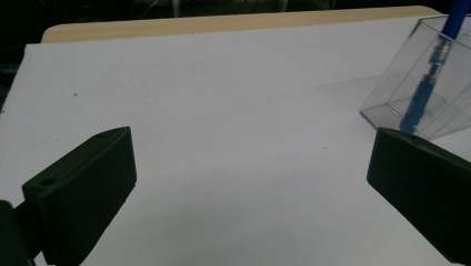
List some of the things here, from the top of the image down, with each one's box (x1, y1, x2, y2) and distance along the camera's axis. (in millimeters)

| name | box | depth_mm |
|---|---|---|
| blue pen | [400, 0, 471, 133] | 217 |
| clear plastic pen holder | [361, 17, 471, 140] | 207 |

